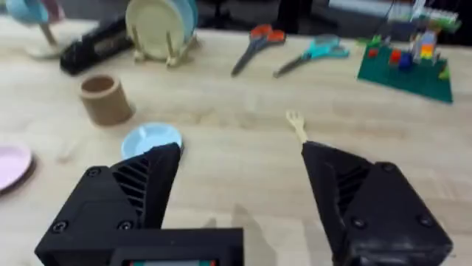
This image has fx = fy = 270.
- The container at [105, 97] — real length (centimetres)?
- approx. 7.8 cm
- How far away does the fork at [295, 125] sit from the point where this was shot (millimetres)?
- approx. 411 mm
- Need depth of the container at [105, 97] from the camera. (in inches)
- approx. 14.5 in
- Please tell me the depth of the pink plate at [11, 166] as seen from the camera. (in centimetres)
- approx. 34.1 cm
